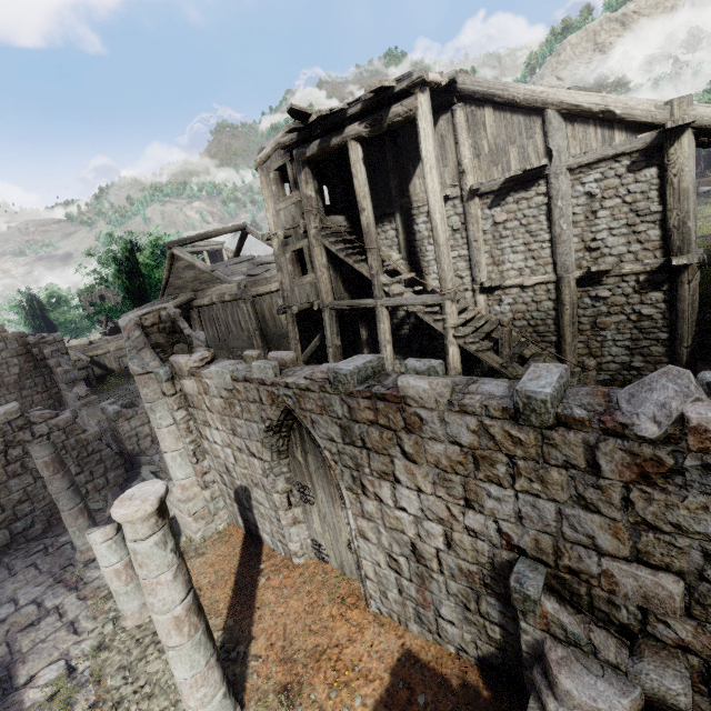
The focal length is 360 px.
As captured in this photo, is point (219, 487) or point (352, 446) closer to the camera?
point (352, 446)

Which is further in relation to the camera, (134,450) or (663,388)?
(134,450)

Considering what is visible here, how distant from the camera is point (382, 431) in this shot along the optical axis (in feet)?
15.6

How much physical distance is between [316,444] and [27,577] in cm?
934

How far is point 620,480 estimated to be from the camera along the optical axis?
309cm

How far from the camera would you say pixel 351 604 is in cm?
625

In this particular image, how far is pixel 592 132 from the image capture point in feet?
29.1

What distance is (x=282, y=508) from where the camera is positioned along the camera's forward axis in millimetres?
7133

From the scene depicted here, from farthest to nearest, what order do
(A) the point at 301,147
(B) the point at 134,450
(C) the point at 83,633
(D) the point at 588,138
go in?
(B) the point at 134,450 → (A) the point at 301,147 → (D) the point at 588,138 → (C) the point at 83,633

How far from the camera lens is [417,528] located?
487 cm

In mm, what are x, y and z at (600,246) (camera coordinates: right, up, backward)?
(6433, 2874, -9336)

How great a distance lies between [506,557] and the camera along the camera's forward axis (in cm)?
412

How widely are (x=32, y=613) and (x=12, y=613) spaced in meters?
0.57

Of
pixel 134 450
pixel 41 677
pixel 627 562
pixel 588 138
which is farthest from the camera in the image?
pixel 134 450

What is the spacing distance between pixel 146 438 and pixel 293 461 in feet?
29.0

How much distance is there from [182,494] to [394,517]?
20.2 feet

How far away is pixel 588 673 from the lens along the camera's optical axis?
10.9ft

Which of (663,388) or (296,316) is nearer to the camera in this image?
(663,388)

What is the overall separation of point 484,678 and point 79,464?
1283 centimetres

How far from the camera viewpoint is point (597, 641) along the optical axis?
3361 millimetres

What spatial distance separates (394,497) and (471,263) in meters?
8.81

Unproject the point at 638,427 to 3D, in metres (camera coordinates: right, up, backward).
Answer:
(2.29, -0.58, -2.88)

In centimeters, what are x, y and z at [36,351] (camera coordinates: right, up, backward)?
(-1602, 19, -1783)
